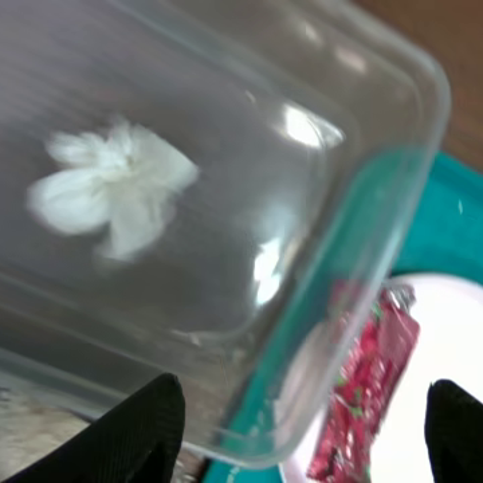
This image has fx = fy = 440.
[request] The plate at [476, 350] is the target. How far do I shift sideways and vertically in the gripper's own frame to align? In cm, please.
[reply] right: 11.6 cm, then down: 12.5 cm
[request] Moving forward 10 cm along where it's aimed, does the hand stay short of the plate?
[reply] yes
